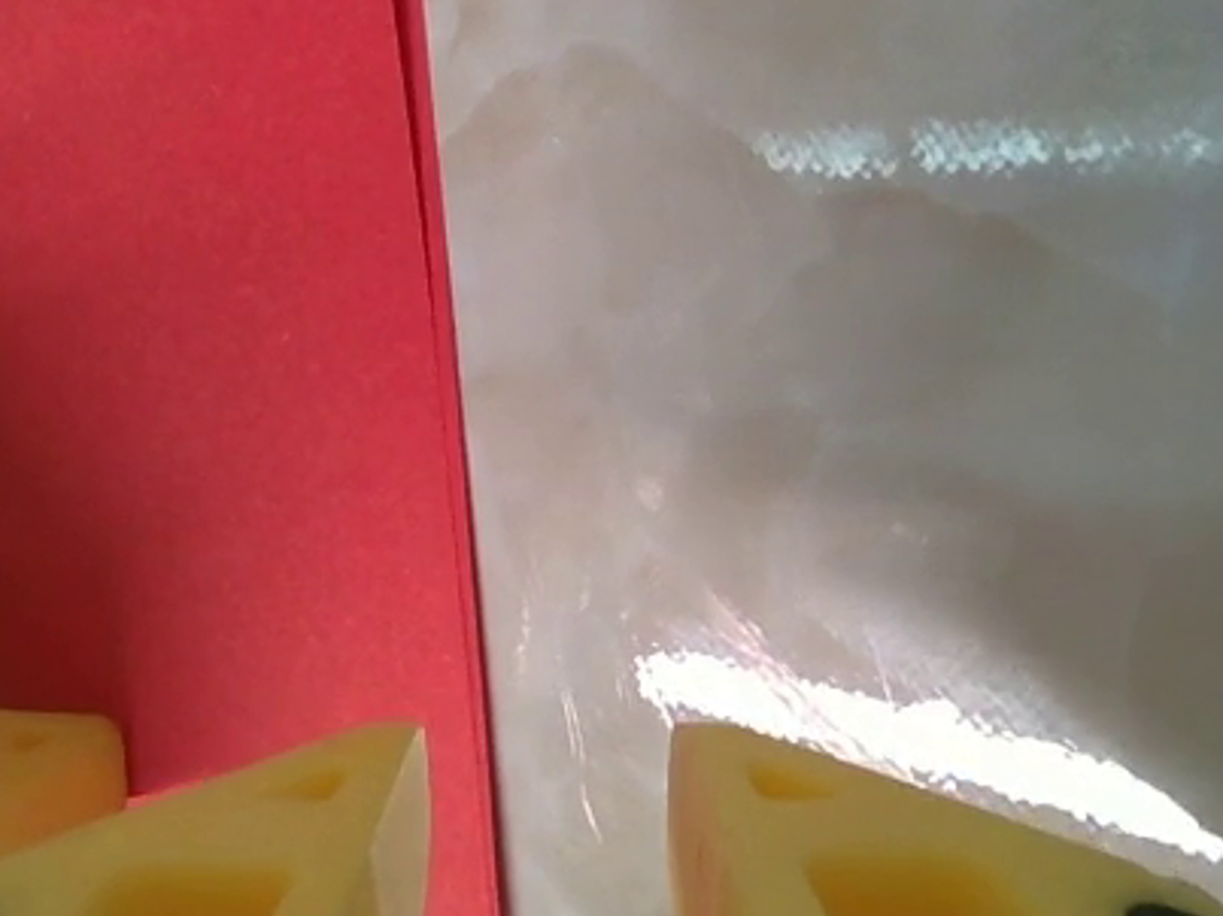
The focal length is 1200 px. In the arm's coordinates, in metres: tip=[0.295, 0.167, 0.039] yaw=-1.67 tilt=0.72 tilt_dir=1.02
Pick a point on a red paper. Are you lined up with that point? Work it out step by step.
Red paper: at (156, 192)
Going straight down, the gripper lands at: (747, 645)
Error right in the image ≈ -0.075 m
Error up in the image ≈ 0.043 m
Image right, in the arm's axes = (cos(yaw), sin(yaw)) = (cos(-1.67), sin(-1.67)) = (-0.099, -0.995)
Image up, in the arm's axes = (-sin(yaw), cos(yaw)) = (0.995, -0.099)
Move = error right × image right + error up × image up = -0.075 × (-0.099, -0.995) + 0.043 × (0.995, -0.099) = (0.050, 0.070) m
Target = tip + move = (0.295, 0.167) + (0.050, 0.070) = (0.345, 0.237) m
Distance to move = √(0.050² + 0.070²) = 0.086 m
Lined up (within 0.02 m)? 0.086 ≥ 0.02, so no
